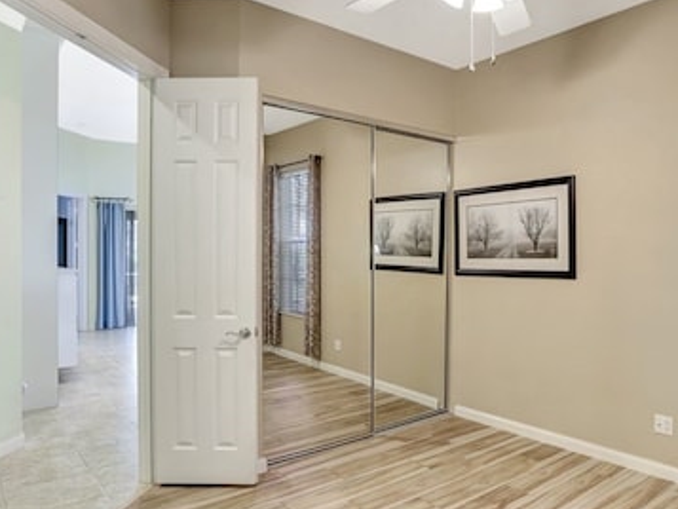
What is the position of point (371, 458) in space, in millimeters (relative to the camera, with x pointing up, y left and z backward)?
(-1364, -240, -3554)

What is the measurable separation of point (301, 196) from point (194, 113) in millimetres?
919

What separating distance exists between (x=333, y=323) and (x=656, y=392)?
226 centimetres

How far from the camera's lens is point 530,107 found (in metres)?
3.74

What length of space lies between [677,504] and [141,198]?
3484 millimetres

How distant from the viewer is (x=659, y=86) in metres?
2.91

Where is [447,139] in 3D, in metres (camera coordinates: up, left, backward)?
(0.96, -0.93, -4.37)

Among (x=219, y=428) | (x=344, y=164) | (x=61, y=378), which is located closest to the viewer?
(x=219, y=428)

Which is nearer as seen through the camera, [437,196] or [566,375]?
[566,375]

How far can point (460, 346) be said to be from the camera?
14.2 feet

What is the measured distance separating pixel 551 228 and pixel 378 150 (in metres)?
1.43

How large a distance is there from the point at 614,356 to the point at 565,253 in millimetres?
755

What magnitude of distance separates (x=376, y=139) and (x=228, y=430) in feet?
7.44

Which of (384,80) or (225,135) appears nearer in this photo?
(225,135)

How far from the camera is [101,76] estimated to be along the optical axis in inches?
236

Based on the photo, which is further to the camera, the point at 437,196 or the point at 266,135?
the point at 437,196

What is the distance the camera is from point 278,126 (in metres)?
3.69

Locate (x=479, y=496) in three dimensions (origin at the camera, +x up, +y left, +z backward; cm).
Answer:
(-137, -80, -289)

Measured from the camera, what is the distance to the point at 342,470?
3.39m

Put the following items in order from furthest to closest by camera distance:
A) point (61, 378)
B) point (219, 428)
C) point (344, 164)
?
point (61, 378)
point (344, 164)
point (219, 428)

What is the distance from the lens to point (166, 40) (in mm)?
3409

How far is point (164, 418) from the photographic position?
3.29 m

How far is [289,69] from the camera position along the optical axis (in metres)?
3.54
